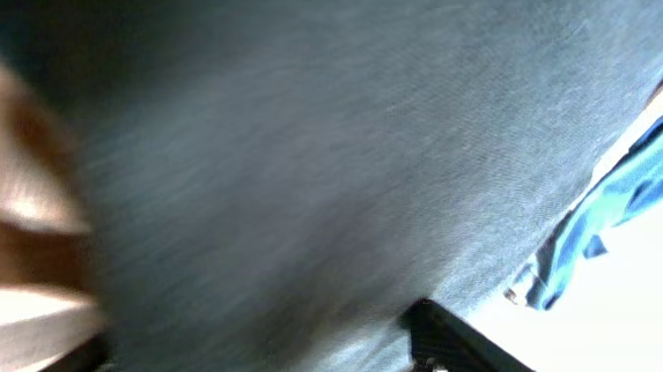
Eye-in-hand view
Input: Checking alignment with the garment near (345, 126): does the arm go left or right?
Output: Right
